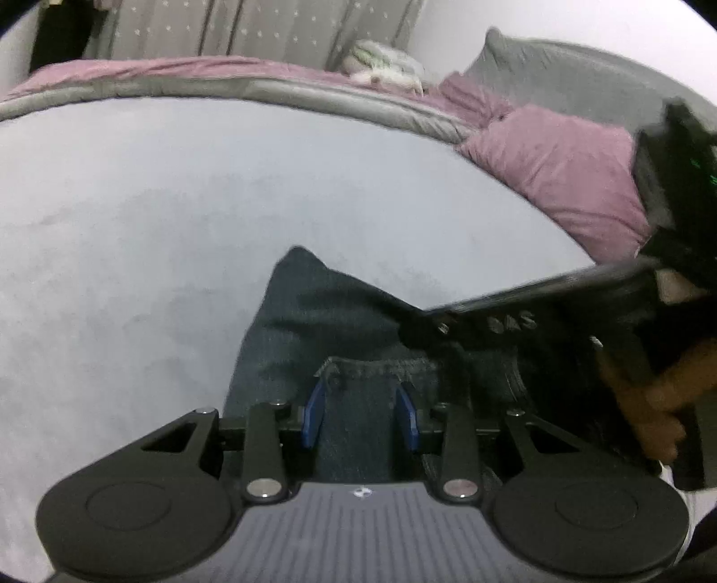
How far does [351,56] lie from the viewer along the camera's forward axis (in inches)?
69.53

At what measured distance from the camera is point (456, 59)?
60.19 inches

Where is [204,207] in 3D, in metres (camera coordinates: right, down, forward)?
(-0.164, -0.108, 0.312)

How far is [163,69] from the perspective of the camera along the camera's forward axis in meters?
0.613

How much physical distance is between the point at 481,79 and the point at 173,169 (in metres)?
1.501

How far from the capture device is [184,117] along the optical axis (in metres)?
0.534

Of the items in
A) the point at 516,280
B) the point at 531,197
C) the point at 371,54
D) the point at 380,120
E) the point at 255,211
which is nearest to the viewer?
the point at 255,211

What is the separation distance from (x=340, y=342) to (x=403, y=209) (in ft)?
1.043

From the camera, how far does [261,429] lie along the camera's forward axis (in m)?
0.083

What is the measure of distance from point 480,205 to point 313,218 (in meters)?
0.368

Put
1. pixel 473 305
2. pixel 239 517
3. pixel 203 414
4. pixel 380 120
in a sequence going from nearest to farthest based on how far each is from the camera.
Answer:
pixel 239 517 < pixel 203 414 < pixel 473 305 < pixel 380 120

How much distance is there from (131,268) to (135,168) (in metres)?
0.220

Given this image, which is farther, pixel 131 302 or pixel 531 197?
pixel 531 197

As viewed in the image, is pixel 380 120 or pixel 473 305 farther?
pixel 380 120

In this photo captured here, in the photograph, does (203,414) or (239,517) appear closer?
(239,517)

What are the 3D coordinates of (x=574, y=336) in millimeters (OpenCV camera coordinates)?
(76, 9, 101)

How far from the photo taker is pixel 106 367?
0.158m

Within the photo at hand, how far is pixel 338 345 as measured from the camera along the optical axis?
179 mm

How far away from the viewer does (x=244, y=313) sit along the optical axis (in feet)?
0.747

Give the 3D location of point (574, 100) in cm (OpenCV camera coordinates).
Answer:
(76.5, -75.1, 83.9)

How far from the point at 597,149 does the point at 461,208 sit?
471 millimetres

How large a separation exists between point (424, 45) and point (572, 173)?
1.900 meters

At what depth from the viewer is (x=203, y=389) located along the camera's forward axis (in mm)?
175
